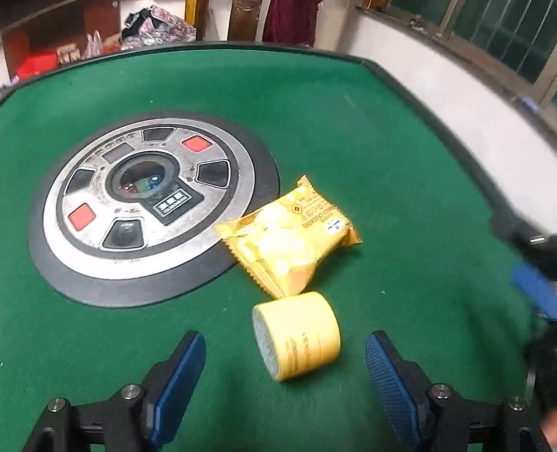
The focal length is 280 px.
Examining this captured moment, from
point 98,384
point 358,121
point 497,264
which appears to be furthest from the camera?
point 358,121

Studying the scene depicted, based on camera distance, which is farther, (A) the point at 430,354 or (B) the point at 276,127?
(B) the point at 276,127

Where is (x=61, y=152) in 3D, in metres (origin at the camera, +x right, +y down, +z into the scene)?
(-0.234, -0.089, 0.228)

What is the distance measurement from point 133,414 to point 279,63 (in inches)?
20.57

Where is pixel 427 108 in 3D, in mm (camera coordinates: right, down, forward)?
(281, -236, 448)

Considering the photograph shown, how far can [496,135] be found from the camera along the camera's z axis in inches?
32.61

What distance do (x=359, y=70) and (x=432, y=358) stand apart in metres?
0.557

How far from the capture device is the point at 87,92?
31.8 centimetres

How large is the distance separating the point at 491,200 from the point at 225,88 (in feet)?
1.289

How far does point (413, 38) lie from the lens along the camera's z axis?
1141mm

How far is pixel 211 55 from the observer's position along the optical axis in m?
0.437

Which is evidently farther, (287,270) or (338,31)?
(338,31)

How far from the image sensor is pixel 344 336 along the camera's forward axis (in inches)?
6.27

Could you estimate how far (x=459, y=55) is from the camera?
0.897 m

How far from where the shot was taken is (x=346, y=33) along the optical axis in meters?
1.622

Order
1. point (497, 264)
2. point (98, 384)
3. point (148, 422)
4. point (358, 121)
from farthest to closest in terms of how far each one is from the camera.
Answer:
point (358, 121) > point (497, 264) > point (98, 384) > point (148, 422)

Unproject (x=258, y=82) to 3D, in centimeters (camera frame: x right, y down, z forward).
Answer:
(-3.0, -21.3, 37.2)

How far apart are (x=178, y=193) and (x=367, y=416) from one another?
0.206m

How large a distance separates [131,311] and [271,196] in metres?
0.135

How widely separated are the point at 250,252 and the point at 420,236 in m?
0.158

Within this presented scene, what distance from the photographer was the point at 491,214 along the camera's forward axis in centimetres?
28.1

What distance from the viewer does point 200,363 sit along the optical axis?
100 mm

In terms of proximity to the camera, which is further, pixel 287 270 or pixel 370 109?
pixel 370 109
